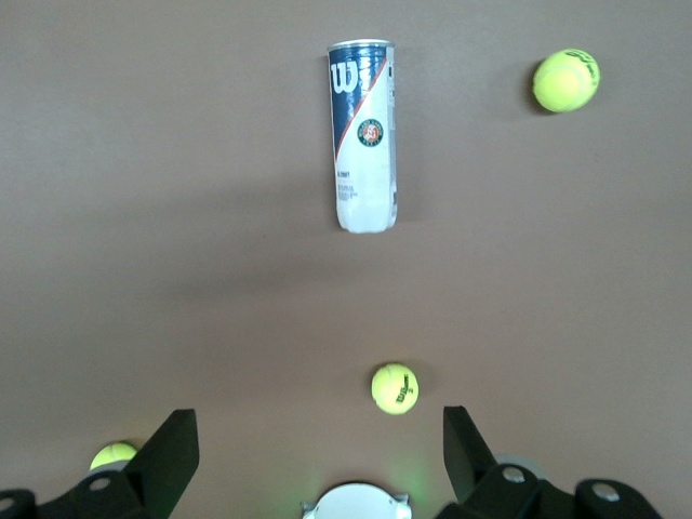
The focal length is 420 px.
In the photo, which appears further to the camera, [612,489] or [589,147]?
[589,147]

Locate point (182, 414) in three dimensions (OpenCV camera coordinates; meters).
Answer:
(-0.061, 0.056, 0.152)

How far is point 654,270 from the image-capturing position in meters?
0.590

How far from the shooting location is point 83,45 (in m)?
0.498

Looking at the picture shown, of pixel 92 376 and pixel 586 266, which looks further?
pixel 92 376

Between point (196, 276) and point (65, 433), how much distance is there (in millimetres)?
370

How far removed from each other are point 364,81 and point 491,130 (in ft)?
0.613

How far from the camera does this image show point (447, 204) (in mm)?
563

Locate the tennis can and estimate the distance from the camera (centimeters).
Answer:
(366, 135), 46.7 centimeters

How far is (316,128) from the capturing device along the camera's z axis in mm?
533

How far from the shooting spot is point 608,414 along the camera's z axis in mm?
669

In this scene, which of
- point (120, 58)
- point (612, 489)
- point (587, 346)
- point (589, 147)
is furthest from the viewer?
point (587, 346)

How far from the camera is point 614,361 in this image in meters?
0.638

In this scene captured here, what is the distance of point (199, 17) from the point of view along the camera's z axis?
490 mm

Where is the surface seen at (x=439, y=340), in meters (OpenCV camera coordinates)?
(0.136, 0.118, 0.626)

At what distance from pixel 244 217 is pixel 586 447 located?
2.170ft

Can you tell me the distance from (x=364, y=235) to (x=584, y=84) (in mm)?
310

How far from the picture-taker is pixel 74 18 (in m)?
0.489
